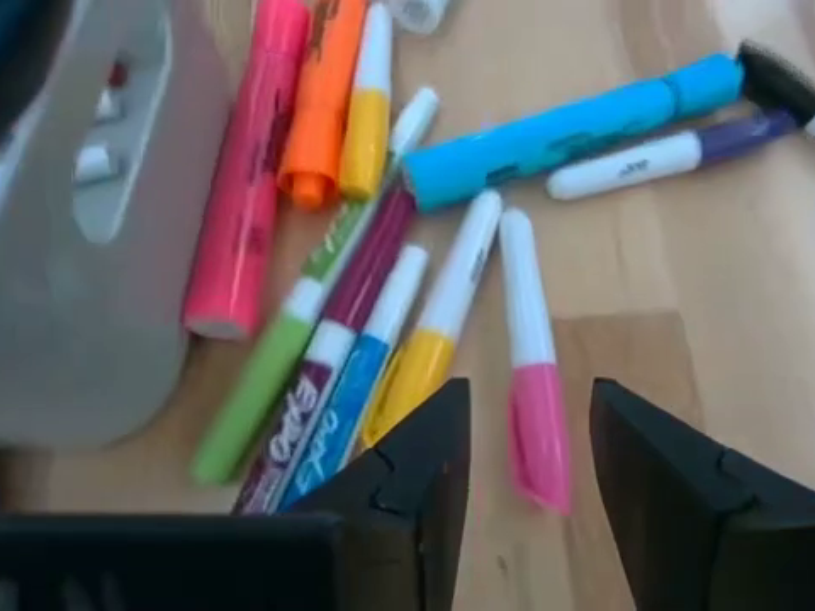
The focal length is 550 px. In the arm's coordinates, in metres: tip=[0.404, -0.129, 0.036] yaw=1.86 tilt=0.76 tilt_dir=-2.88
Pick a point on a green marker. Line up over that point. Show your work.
Green marker: at (286, 336)
Spot straight below the gripper: (519, 442)
Error right in the image ≈ -0.063 m
Error up in the image ≈ 0.027 m
Image right, in the arm's axes = (cos(yaw), sin(yaw)) = (cos(1.86), sin(1.86)) = (-0.285, 0.958)
Image up, in the arm's axes = (-sin(yaw), cos(yaw)) = (-0.958, -0.285)
Move = error right * image right + error up * image up = -0.063 * (-0.285, 0.958) + 0.027 * (-0.958, -0.285) = (-0.008, -0.068) m
New position = tip + move = (0.404, -0.129) + (-0.008, -0.068) = (0.396, -0.197) m
Distance to move = sqrt((-0.008)^2 + (-0.068)^2) = 0.068 m
Lined up before moving (within 0.02 m)? 0.068 >= 0.02, so no
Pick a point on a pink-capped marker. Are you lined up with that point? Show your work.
Pink-capped marker: at (539, 418)
Spot straight below the gripper: (519, 442)
Error right in the image ≈ 0.006 m
Error up in the image ≈ 0.006 m
Image right, in the arm's axes = (cos(yaw), sin(yaw)) = (cos(1.86), sin(1.86)) = (-0.285, 0.958)
Image up, in the arm's axes = (-sin(yaw), cos(yaw)) = (-0.958, -0.285)
Move = error right * image right + error up * image up = 0.006 * (-0.285, 0.958) + 0.006 * (-0.958, -0.285) = (-0.007, 0.004) m
New position = tip + move = (0.404, -0.129) + (-0.007, 0.004) = (0.397, -0.125) m
Distance to move = sqrt((-0.007)^2 + 0.004^2) = 0.008 m
Lined up (within 0.02 m)? 0.008 < 0.02, so yes
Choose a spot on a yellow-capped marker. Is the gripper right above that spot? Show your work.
Yellow-capped marker: at (369, 107)
Spot straight below the gripper: (519, 442)
Error right in the image ≈ -0.045 m
Error up in the image ≈ 0.100 m
Image right, in the arm's axes = (cos(yaw), sin(yaw)) = (cos(1.86), sin(1.86)) = (-0.285, 0.958)
Image up, in the arm's axes = (-sin(yaw), cos(yaw)) = (-0.958, -0.285)
Move = error right * image right + error up * image up = -0.045 * (-0.285, 0.958) + 0.100 * (-0.958, -0.285) = (-0.083, -0.072) m
New position = tip + move = (0.404, -0.129) + (-0.083, -0.072) = (0.321, -0.201) m
Distance to move = sqrt((-0.083)^2 + (-0.072)^2) = 0.110 m
Lined up (within 0.02 m)? 0.110 >= 0.02, so no
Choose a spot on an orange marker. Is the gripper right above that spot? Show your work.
Orange marker: at (313, 153)
Spot straight below the gripper: (519, 442)
Error right in the image ≈ -0.060 m
Error up in the image ≈ 0.082 m
Image right, in the arm's axes = (cos(yaw), sin(yaw)) = (cos(1.86), sin(1.86)) = (-0.285, 0.958)
Image up, in the arm's axes = (-sin(yaw), cos(yaw)) = (-0.958, -0.285)
Move = error right * image right + error up * image up = -0.060 * (-0.285, 0.958) + 0.082 * (-0.958, -0.285) = (-0.061, -0.081) m
New position = tip + move = (0.404, -0.129) + (-0.061, -0.081) = (0.343, -0.210) m
Distance to move = sqrt((-0.061)^2 + (-0.081)^2) = 0.101 m
Lined up (within 0.02 m)? 0.101 >= 0.02, so no
